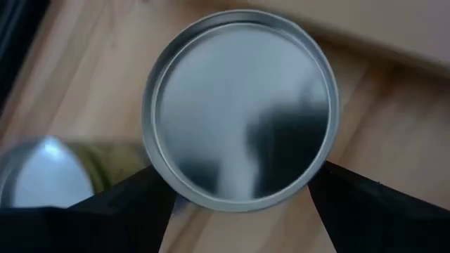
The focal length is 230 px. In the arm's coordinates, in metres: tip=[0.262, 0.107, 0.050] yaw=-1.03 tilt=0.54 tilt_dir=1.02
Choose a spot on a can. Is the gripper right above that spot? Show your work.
Can: pixel (242, 133)
Going straight down, the gripper lands at: (247, 168)
Gap right in the image ≈ 0.005 m (measured parallel to the ground, though from here the point appears left of the landing spot)
Gap up in the image ≈ 0.014 m
Image right, in the arm's axes = (cos(yaw), sin(yaw)) = (cos(-1.03), sin(-1.03)) = (0.515, -0.857)
Image up, in the arm's axes = (-sin(yaw), cos(yaw)) = (0.857, 0.515)
Move = gap right · image right + gap up · image up = 0.005 · (0.515, -0.857) + 0.014 · (0.857, 0.515) = (0.015, 0.003) m
Goal = tip + move = (0.262, 0.107) + (0.015, 0.003) = (0.277, 0.110) m
Distance to move = √(0.015² + 0.003²) = 0.015 m
Lined up (within 0.02 m)? 0.015 < 0.02, so yes
